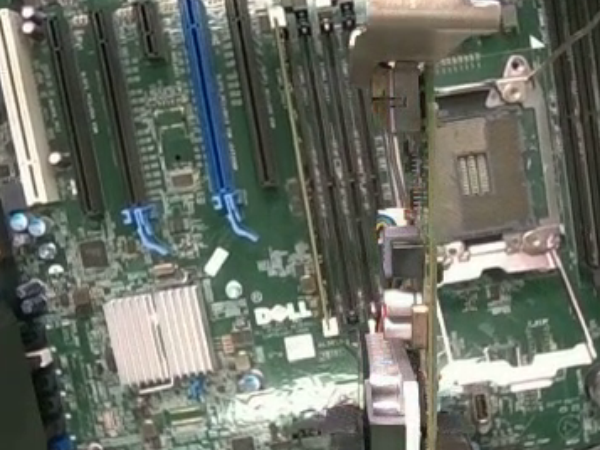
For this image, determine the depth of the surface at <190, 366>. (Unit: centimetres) 31.5
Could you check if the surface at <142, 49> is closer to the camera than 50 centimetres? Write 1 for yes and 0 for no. 1
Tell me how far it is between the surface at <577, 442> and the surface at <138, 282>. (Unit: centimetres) 22.9
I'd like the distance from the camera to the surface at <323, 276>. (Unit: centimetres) 31.4
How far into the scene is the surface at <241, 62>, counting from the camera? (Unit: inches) 11.8
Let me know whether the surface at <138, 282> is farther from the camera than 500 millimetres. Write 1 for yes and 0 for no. 0
